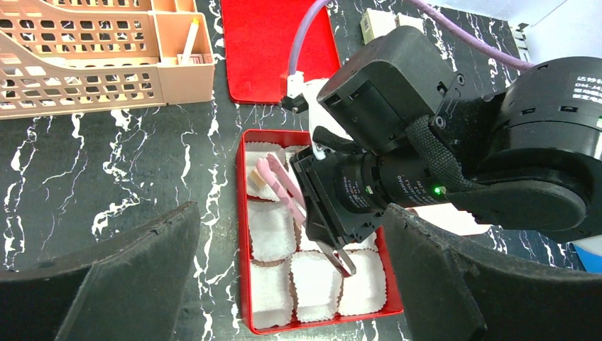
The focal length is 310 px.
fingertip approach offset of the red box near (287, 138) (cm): 24.1
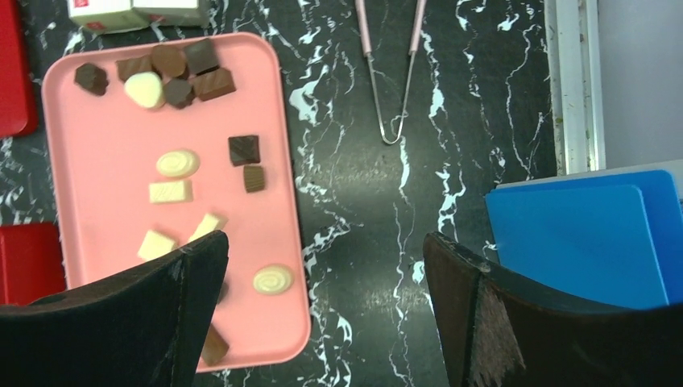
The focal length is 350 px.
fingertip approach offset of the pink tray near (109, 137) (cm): 17.7
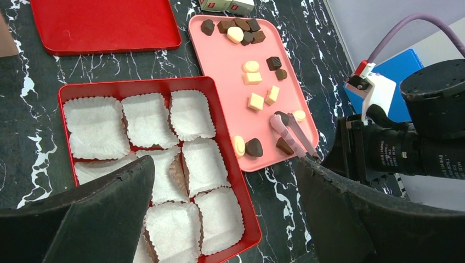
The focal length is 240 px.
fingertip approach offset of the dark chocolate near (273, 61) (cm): 35.2
